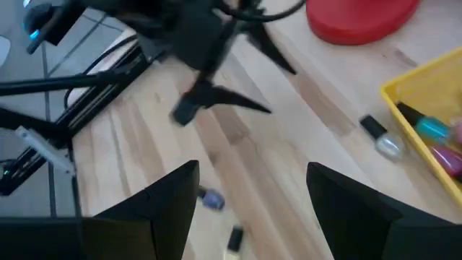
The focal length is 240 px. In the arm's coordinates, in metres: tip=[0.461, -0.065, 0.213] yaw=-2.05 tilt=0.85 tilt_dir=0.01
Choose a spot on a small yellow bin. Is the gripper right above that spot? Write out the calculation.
Small yellow bin: pixel (427, 87)
Going straight down, the gripper lands at: (322, 203)
Offset right in the image ≈ 0.131 m
Offset up in the image ≈ 0.119 m
Image right, in the arm's axes = (cos(yaw), sin(yaw)) = (cos(-2.05), sin(-2.05)) = (-0.461, -0.887)
Image up, in the arm's axes = (-sin(yaw), cos(yaw)) = (0.887, -0.461)
Move = offset right × image right + offset up × image up = 0.131 × (-0.461, -0.887) + 0.119 × (0.887, -0.461) = (0.045, -0.171) m
New position = tip + move = (0.461, -0.065) + (0.045, -0.171) = (0.506, -0.236) m
Length of the move = √(0.045² + (-0.171)²) = 0.177 m
Lined up (within 0.02 m)? 0.177 ≥ 0.02, so no
